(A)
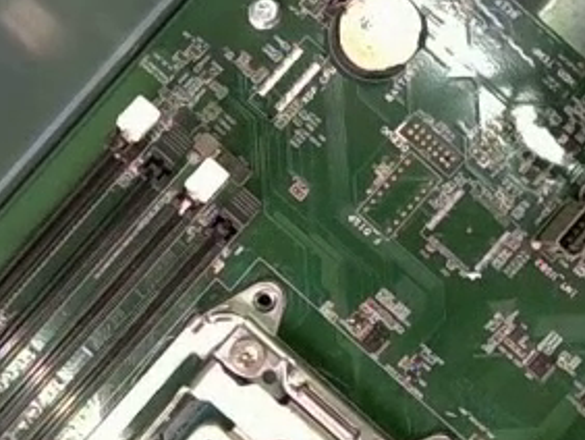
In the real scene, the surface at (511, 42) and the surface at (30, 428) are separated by 14.9 centimeters, point to point.
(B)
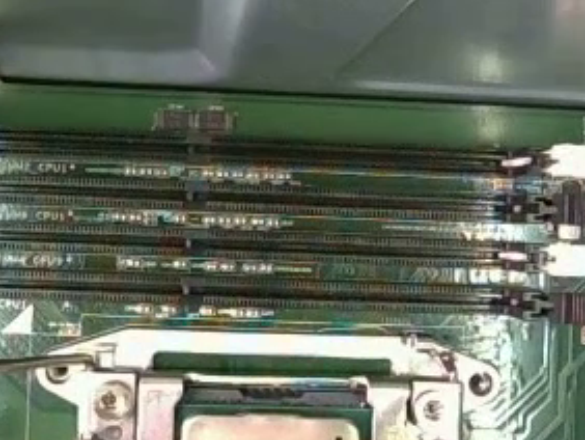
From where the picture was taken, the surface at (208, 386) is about 17.8 centimeters away.
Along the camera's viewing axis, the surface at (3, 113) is 17.6 centimeters out.
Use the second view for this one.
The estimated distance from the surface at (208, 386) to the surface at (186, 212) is 3.8 centimeters.
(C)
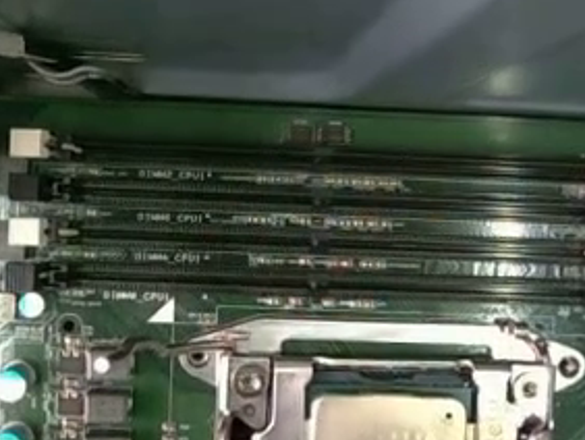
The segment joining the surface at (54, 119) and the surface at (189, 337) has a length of 6.3 centimeters.
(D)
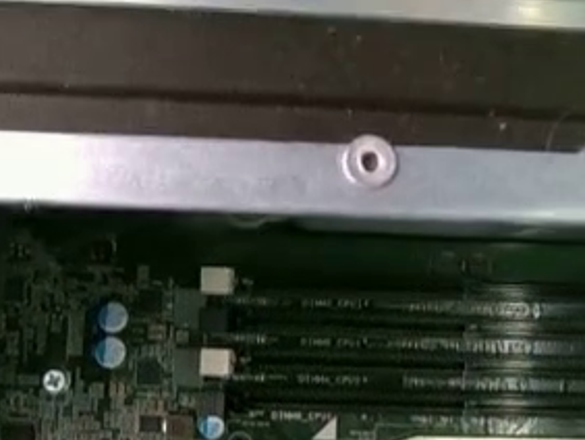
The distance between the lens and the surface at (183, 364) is 21.7 centimeters.
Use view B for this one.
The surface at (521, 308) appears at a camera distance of 18.3 centimeters.
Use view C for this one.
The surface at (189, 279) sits 20.3 centimeters from the camera.
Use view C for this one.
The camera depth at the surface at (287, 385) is 19.9 centimeters.
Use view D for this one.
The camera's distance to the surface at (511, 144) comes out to 7.9 centimeters.
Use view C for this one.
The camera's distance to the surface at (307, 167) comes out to 20.6 centimeters.
